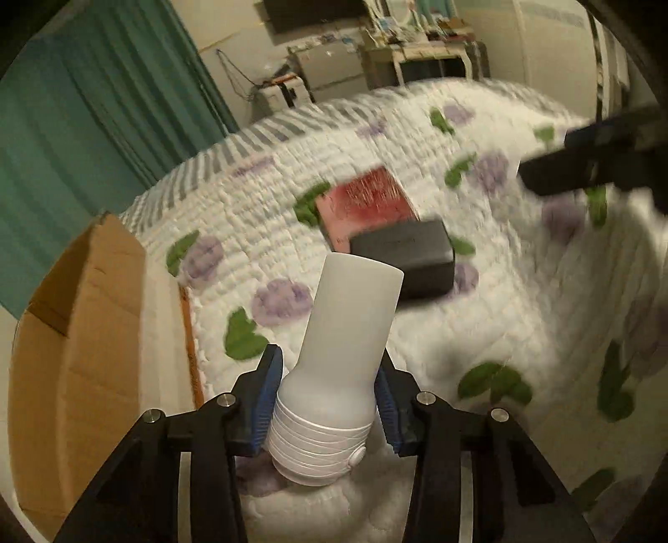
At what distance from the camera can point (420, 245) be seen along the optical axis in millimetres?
147

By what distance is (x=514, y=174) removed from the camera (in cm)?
15.7

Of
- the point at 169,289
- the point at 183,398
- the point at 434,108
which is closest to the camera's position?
the point at 183,398

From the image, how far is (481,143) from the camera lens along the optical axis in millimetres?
191

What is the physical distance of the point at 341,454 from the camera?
8.6 cm

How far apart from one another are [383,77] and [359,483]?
220.0 centimetres

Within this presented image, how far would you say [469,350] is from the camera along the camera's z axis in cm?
12.8

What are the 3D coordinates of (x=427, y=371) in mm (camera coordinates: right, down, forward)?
(57, 47, 127)

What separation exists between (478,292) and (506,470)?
0.130 m

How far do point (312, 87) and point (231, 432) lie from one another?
1735mm

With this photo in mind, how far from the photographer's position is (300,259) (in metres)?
0.204

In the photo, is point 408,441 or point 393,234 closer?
point 408,441

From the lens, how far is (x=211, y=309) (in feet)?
0.638

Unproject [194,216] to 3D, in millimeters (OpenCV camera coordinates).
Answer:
(-128, -69, 225)

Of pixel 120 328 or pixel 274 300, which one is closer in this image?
pixel 120 328

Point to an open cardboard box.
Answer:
(75,334)

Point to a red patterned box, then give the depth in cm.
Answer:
(368, 209), 19.3 cm

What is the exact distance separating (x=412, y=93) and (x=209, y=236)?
38.4cm

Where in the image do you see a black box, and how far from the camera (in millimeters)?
(411, 255), 146 millimeters

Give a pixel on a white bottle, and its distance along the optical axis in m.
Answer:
(342, 347), 0.091 m

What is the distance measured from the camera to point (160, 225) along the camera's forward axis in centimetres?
23.6
